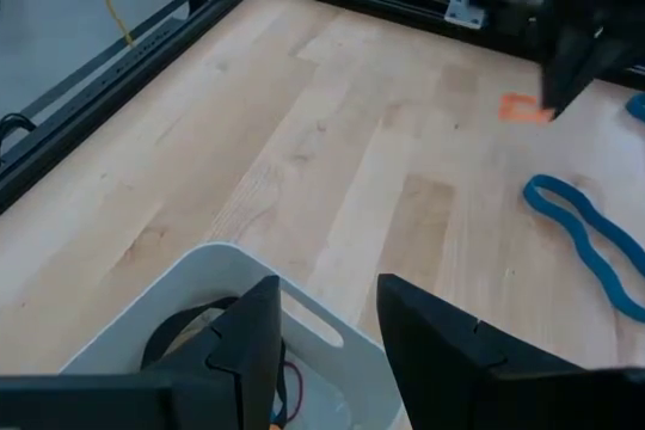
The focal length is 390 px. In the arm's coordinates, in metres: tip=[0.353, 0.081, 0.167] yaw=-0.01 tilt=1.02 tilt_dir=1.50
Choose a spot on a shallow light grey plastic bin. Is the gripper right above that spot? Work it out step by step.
Shallow light grey plastic bin: pixel (352, 400)
Where the gripper would land: (280, 415)
Error right in the image ~ 0.045 m
Error up in the image ~ 0.008 m
Image right, in the arm's axes = (cos(yaw), sin(yaw)) = (cos(-0.01), sin(-0.01)) = (1.000, -0.010)
Image up, in the arm's axes = (-sin(yaw), cos(yaw)) = (0.010, 1.000)
Move = error right * image right + error up * image up = 0.045 * (1.000, -0.010) + 0.008 * (0.010, 1.000) = (0.045, 0.008) m
Goal = tip + move = (0.353, 0.081) + (0.045, 0.008) = (0.398, 0.089) m
Length of the move = sqrt(0.045**2 + 0.008**2) = 0.046 m
Lined up (within 0.02 m)? 0.046 >= 0.02, so no
